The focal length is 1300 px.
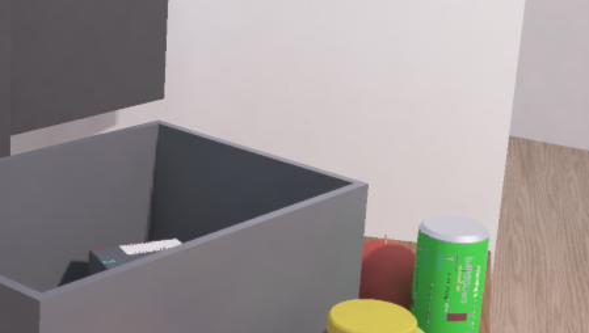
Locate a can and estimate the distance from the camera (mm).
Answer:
(450, 282), 1192 mm

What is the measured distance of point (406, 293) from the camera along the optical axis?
4.117 ft

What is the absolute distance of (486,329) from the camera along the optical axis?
1289mm

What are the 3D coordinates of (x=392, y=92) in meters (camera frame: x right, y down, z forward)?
(0.122, -0.092, 1.607)

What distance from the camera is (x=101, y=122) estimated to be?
1675mm

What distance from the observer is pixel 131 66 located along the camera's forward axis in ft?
5.05

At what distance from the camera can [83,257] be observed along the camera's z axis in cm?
125.7

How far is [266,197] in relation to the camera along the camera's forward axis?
122.5cm

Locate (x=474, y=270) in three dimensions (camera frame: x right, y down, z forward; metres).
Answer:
(0.165, 0.095, 1.194)

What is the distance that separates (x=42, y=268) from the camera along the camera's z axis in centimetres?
121.7

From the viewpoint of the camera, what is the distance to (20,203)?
1.18 metres
